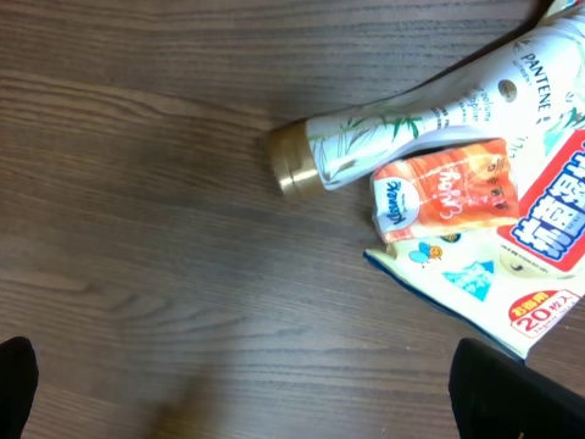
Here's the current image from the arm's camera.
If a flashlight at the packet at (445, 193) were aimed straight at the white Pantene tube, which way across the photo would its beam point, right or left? Right
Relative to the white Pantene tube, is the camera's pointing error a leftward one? Yes
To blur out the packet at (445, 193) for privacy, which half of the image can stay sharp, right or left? Left
